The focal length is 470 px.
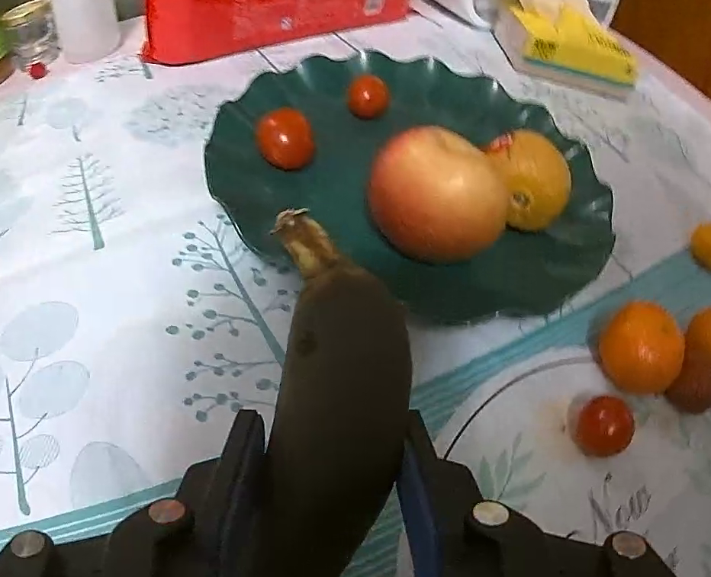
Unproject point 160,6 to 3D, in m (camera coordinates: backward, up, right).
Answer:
(-0.297, 0.225, -0.148)

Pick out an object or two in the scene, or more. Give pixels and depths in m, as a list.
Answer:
- apple (436, 192): 0.188 m
- dark overripe banana (339, 370): 0.098 m
- green scalloped plate (240, 217): 0.208 m
- yellow-orange fruit (538, 181): 0.224 m

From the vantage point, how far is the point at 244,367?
7.52 inches

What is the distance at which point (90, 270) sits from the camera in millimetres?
211

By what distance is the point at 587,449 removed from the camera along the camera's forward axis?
0.569 ft

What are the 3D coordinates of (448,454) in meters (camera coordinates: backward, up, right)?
(-0.177, -0.066, 0.038)

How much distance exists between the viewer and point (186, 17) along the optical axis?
1.014ft

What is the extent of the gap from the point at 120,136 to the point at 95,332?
162 mm

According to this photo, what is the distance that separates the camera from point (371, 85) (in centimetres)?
29.2

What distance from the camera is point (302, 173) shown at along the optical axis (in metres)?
0.261

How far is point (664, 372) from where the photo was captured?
18.1 cm

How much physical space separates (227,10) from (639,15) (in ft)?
6.515

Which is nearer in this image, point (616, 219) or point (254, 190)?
point (254, 190)

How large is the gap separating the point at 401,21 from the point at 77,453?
492mm

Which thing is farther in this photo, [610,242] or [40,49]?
[40,49]

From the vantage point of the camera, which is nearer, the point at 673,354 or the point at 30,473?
the point at 30,473

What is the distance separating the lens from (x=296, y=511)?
0.087 m

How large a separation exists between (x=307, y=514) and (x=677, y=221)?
1.143ft
